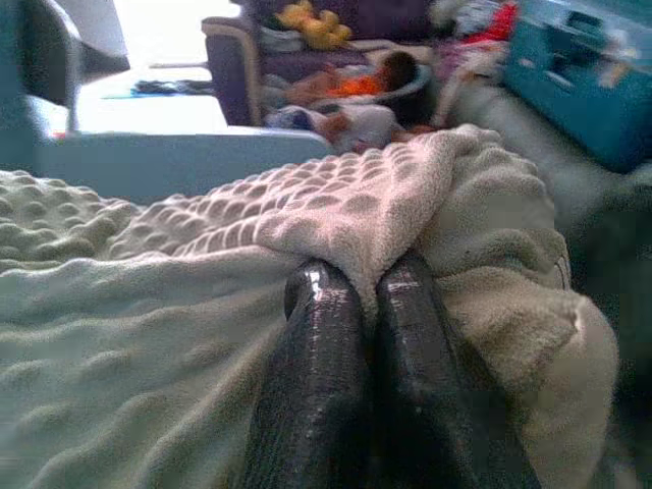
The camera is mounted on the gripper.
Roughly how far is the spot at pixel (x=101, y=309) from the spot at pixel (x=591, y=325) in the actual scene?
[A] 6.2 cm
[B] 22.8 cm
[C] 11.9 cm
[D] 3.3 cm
[C]
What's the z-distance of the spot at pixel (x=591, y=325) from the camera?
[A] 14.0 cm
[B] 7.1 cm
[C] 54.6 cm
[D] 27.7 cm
[B]
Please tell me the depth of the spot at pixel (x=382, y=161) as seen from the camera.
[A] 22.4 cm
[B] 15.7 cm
[B]
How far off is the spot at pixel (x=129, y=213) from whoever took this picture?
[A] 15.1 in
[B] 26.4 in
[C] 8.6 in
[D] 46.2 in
[C]
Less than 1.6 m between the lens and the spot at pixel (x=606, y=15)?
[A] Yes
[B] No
[A]
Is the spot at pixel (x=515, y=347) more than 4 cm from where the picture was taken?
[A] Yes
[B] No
[A]
